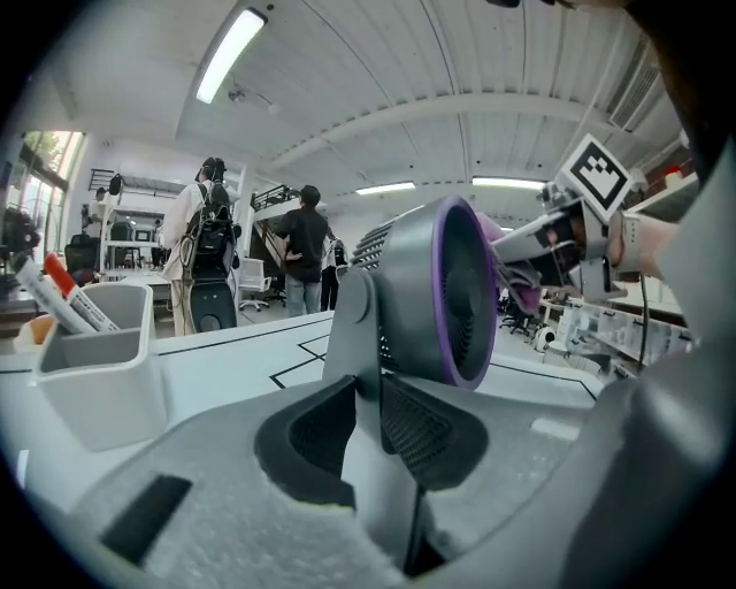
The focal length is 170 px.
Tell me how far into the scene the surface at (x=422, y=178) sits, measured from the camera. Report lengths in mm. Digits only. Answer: 3170
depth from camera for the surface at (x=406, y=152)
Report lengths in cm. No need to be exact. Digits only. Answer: 240
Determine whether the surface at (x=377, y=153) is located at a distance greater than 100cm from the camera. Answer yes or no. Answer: yes
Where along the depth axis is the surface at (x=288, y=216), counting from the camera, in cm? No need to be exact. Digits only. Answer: 140
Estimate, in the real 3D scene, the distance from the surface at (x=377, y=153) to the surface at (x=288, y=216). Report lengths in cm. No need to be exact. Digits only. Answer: 221
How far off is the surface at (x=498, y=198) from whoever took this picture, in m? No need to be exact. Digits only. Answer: 3.14
